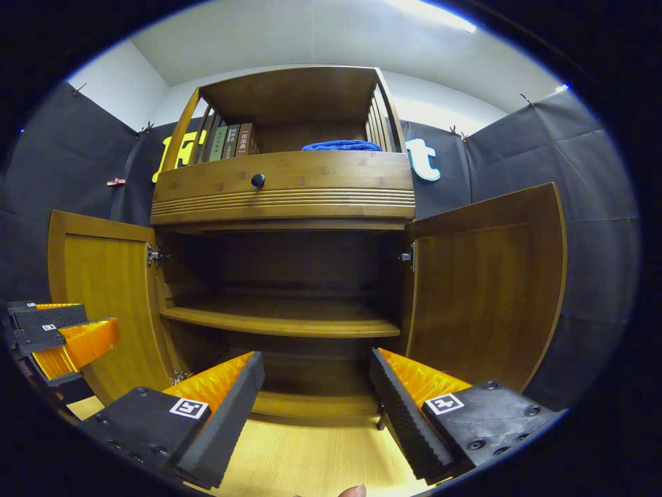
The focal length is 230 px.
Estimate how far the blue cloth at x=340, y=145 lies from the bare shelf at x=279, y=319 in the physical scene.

19.2 in

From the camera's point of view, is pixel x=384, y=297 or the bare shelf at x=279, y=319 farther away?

Pixel x=384, y=297, it's more distant.

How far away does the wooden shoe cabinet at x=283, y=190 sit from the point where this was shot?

Approximately 15.1 in.

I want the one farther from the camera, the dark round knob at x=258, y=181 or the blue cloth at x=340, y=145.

The blue cloth lies farther out.

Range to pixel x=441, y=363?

About 9.8 in.

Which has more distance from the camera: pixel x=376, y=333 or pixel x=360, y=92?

The farther one is pixel x=360, y=92.

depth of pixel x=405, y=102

It's roughly 43.5 in from the lens.

